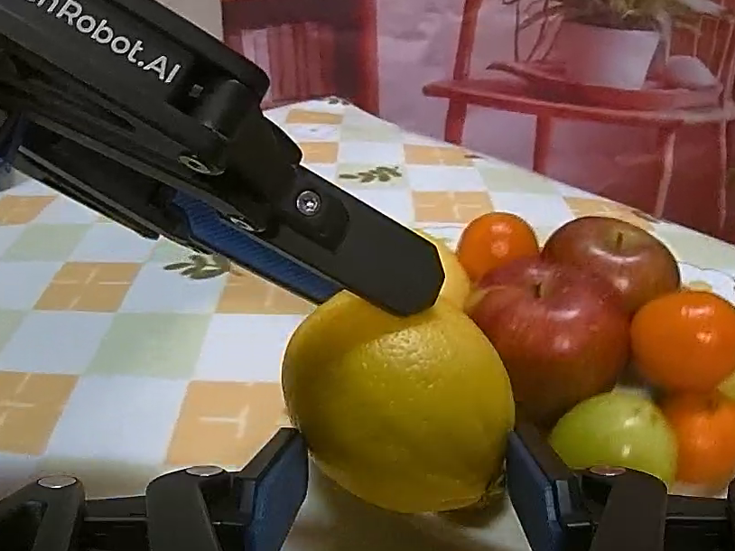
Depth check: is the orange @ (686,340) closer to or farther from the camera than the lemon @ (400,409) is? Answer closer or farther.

farther

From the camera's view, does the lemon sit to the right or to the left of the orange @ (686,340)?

left

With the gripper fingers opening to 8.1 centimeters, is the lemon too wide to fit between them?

no

